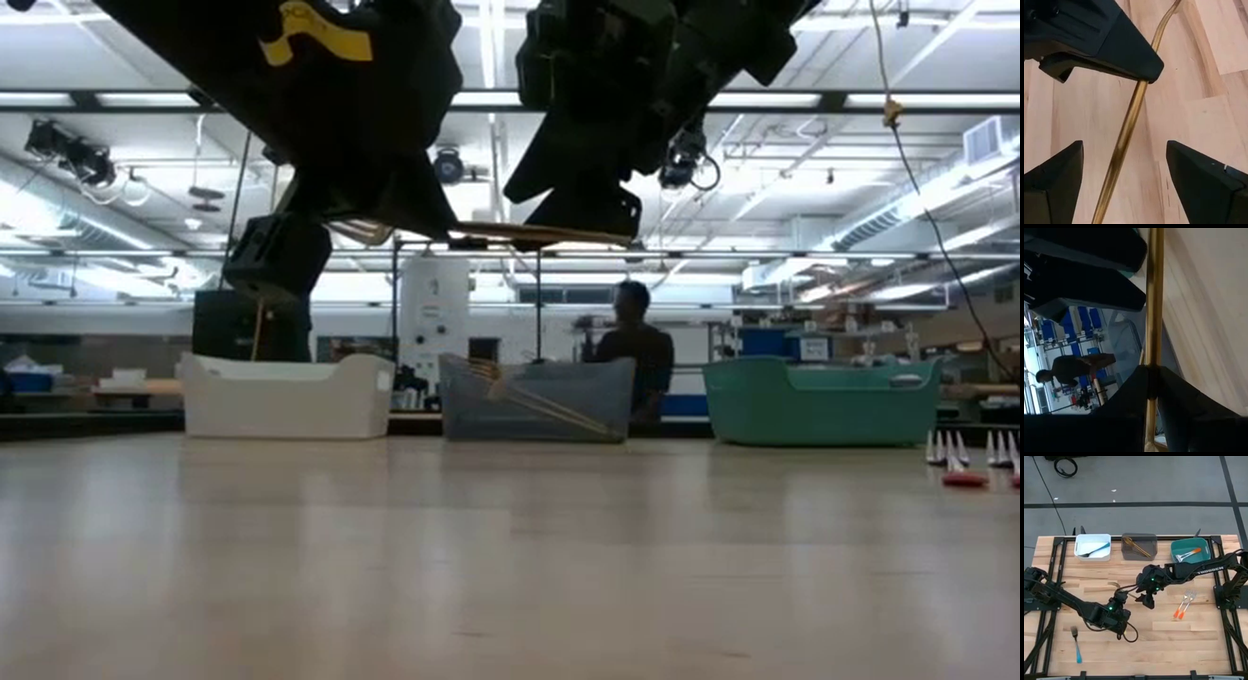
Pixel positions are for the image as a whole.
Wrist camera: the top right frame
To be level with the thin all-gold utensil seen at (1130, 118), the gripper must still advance 1.0 centimeters.
